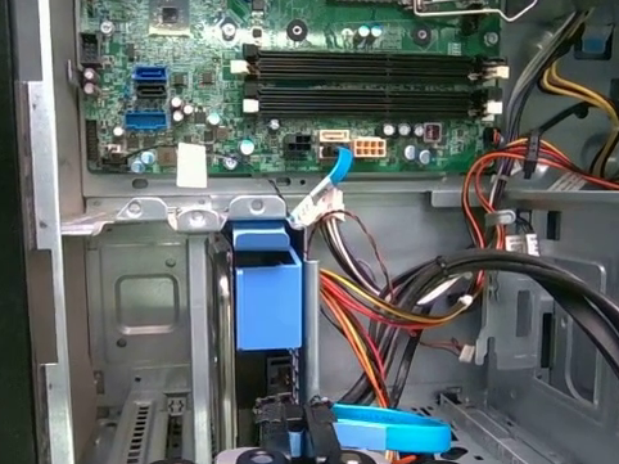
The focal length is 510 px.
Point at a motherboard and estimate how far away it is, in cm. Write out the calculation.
Location: (269, 46)
Edges: (78, 50), (498, 50)
Apparent size = 498 - 78 = 420 px
Physical size ~ 24.5 cm
Distance from the camera = focal length * physical size / apparent size = 510 * 24.5 / 420 = 29.8 cm
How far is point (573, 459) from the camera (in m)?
0.258
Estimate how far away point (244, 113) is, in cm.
28.8
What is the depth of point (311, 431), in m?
0.138
